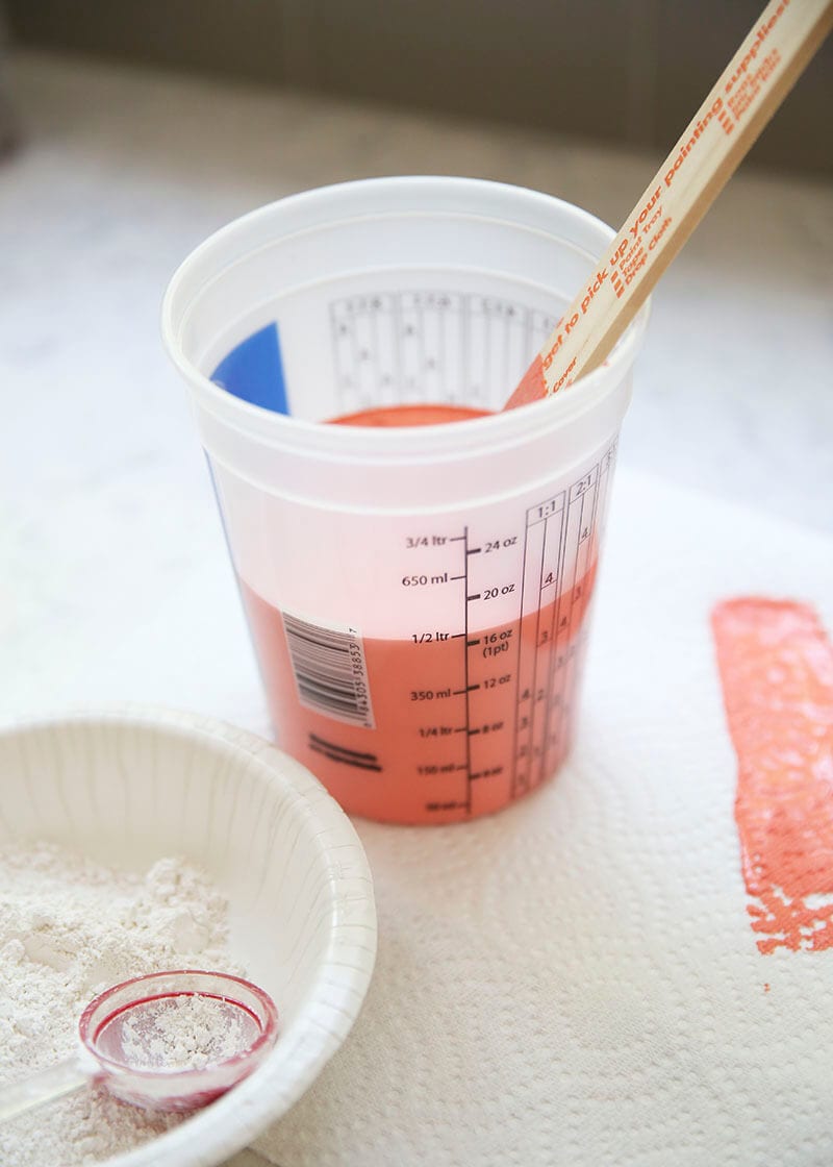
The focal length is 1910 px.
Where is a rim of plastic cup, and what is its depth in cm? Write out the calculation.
Position in the image: (413, 435)
Opposite edges: (161, 322), (645, 329)
Size in the image = √((645 - 161)² + (329 - 322)²) = 484 px
Actual size ≈ 11.0 cm
Distance from the camera = focal length × actual size / size in the image = 1910 × 11.0 / 484 = 43.4 cm
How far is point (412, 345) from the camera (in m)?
0.545
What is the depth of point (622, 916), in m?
0.496
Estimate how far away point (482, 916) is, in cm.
49.9
